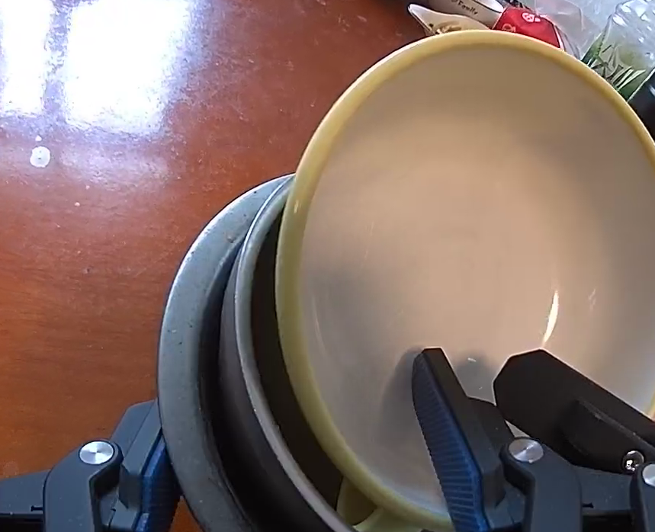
distance camera the spot at pixel x=329, y=27
a) 40 centimeters b) 19 centimeters
Answer:
a) 40 centimeters
Depth reading at the spot at pixel x=473, y=44?
a) 6 centimeters b) 11 centimeters
Answer:
b) 11 centimeters
Identify the one closer to the camera: the spot at pixel x=186, y=474 or the spot at pixel x=259, y=129.
a) the spot at pixel x=259, y=129 b) the spot at pixel x=186, y=474
Answer:
b) the spot at pixel x=186, y=474
How far into the scene is the spot at pixel x=438, y=347, counting from the camera?
a) 9 centimeters b) 13 centimeters
Answer:
b) 13 centimeters
which is deeper the spot at pixel x=586, y=206 or the spot at pixel x=341, y=80
a) the spot at pixel x=586, y=206 b) the spot at pixel x=341, y=80
Answer:
b) the spot at pixel x=341, y=80
Measure how far the spot at pixel x=186, y=474 and the spot at pixel x=473, y=44 are from each other.
a) 12 centimeters b) 8 centimeters c) 19 centimeters
Answer:
a) 12 centimeters
Can you estimate how far the spot at pixel x=586, y=206 is from the spot at pixel x=329, y=27?
a) 17 centimeters b) 35 centimeters
Answer:
b) 35 centimeters
